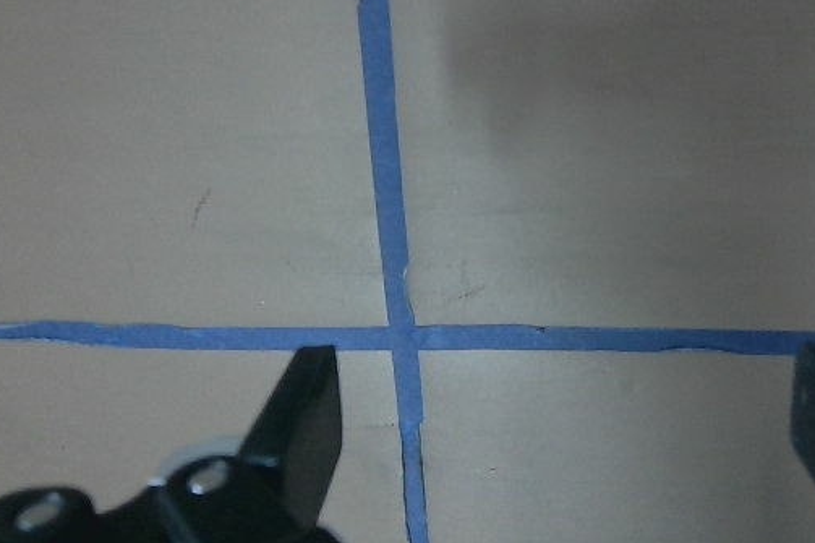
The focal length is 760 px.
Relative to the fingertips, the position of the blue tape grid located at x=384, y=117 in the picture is higher.
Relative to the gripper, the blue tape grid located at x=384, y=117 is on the left.
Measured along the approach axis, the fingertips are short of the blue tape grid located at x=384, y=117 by 10.5 cm.
